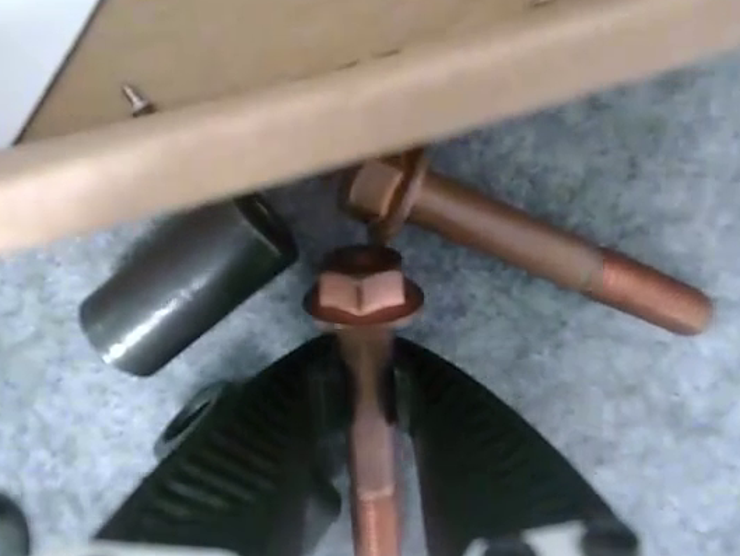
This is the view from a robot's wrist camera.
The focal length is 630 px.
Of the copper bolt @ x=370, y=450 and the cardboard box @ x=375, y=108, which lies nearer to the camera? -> The cardboard box
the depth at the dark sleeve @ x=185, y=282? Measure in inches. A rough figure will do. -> 4 in
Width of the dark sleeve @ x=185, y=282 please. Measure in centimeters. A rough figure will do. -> 2 cm
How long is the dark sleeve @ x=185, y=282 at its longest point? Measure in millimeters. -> 37 mm
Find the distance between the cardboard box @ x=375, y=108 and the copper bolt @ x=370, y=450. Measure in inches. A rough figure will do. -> 3 in
